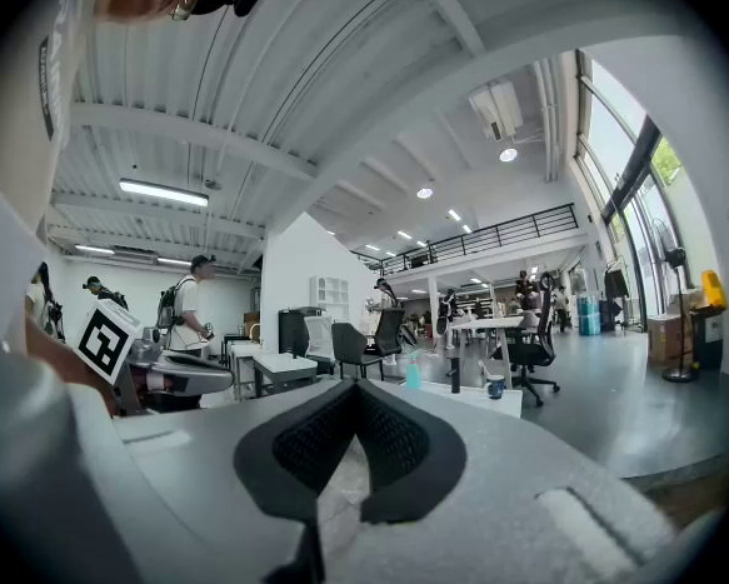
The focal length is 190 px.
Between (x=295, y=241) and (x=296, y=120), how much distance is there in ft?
9.268

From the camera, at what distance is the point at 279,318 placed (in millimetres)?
2765

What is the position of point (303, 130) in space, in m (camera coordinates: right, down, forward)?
(-0.551, -1.486, 1.372)

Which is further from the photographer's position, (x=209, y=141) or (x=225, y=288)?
(x=225, y=288)

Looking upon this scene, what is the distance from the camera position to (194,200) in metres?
1.616

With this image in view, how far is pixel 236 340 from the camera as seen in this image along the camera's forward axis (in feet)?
9.739

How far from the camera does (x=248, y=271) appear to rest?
4839 mm

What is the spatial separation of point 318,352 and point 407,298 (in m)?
6.822

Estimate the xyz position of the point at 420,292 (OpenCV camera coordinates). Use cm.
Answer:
(240.9, 0.1, 793.5)

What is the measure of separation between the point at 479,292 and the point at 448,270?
6.753 feet

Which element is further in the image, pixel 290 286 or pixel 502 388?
pixel 290 286

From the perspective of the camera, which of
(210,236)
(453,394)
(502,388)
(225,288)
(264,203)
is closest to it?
(502,388)

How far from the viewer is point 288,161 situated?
1.593m

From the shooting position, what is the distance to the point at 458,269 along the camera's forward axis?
586.9 centimetres

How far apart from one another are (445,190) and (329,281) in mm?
5673

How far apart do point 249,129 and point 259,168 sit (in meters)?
0.541

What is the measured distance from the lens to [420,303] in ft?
26.894

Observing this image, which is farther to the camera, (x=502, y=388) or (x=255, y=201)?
(x=255, y=201)

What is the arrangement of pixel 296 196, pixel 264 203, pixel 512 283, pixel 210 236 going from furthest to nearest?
pixel 512 283
pixel 210 236
pixel 264 203
pixel 296 196

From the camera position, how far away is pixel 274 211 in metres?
2.681

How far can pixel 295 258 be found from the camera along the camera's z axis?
12.629 ft

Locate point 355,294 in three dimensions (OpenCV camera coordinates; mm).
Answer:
(-233, 67, 5035)

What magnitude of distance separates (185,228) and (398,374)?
4754 mm
